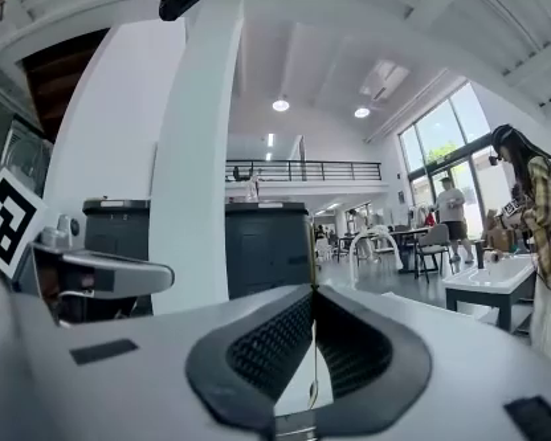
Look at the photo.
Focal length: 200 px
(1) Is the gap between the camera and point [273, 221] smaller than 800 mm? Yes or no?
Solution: No
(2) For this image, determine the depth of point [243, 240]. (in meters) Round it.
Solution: 1.05 m
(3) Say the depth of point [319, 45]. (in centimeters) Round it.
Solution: 354 cm
